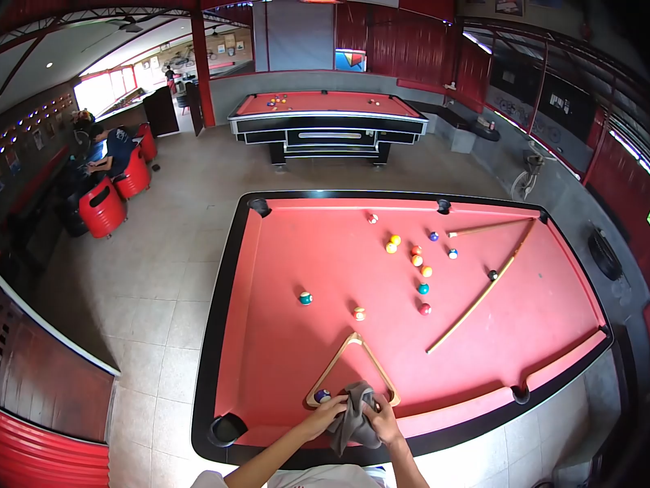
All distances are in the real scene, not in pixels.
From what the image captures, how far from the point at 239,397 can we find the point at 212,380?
100 millimetres

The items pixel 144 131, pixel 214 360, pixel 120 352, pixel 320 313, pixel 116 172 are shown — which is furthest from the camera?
pixel 144 131

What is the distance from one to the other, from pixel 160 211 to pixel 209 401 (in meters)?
2.349

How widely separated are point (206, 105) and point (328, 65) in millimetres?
2125

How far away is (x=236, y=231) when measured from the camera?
3.398ft

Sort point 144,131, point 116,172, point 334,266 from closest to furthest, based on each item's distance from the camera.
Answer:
point 334,266 < point 116,172 < point 144,131

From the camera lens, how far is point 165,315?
1497 millimetres

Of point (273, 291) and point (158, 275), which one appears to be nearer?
point (273, 291)

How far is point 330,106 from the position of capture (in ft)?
7.634

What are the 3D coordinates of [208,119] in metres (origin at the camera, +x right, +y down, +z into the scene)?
(-1.962, -2.167, 3.584)

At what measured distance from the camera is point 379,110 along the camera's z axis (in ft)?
7.512

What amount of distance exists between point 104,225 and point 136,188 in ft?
2.528

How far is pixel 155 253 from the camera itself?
1.897 metres

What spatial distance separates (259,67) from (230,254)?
12.484 ft

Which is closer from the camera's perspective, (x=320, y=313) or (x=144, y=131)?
(x=320, y=313)

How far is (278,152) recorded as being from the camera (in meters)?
2.483

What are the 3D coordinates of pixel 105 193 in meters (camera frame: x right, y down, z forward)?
(-2.264, -0.546, 1.801)

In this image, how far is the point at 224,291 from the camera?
2.702 feet

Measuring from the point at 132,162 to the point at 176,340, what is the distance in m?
2.211

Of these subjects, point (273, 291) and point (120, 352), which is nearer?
point (273, 291)

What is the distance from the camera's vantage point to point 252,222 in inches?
43.33

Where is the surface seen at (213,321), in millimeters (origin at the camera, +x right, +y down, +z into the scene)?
(-369, 259, 743)

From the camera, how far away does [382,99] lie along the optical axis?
264.6 centimetres
